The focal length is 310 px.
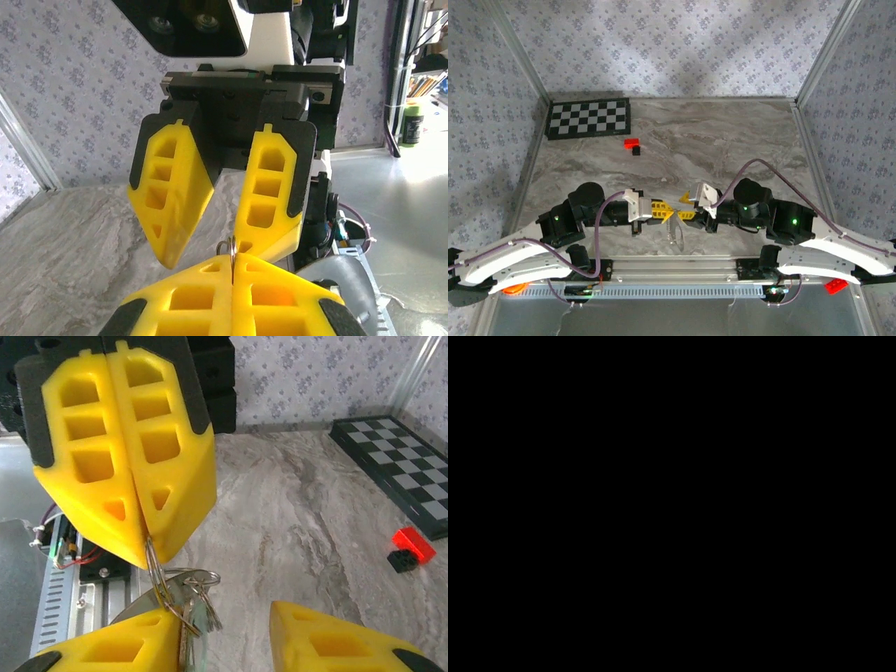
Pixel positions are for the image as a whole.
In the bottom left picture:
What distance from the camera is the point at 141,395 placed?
8.9 cm

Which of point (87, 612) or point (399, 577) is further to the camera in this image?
point (399, 577)

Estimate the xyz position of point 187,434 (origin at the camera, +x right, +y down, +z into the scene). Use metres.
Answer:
(-0.010, -0.020, 0.088)

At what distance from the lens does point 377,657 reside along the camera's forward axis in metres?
0.061

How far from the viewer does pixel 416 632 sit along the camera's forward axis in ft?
1.404

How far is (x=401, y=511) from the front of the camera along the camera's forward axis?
0.601m

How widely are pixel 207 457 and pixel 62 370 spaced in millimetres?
51

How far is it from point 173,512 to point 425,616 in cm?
50.4

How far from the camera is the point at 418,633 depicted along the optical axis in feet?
1.402

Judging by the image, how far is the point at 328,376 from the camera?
0.758m

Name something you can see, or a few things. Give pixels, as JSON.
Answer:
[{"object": "small key", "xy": [193, 643]}, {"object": "thin keyring", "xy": [152, 567]}]

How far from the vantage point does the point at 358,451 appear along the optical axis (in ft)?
2.255

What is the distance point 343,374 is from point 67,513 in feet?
2.714

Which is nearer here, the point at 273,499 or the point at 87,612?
the point at 87,612

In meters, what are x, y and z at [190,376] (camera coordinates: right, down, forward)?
(-0.010, -0.039, 0.093)

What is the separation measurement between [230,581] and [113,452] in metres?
0.398

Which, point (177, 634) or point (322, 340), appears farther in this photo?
point (322, 340)

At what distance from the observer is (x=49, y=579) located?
43.4cm
